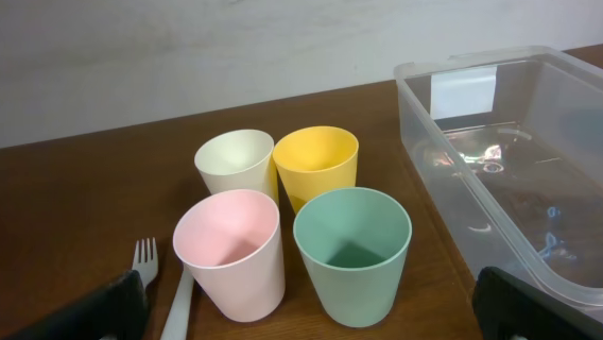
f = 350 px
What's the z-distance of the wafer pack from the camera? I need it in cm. Not in the image
Where in the image do you see a pink cup, and how far from the camera (in cm)? (x=231, y=252), 29.6 centimeters
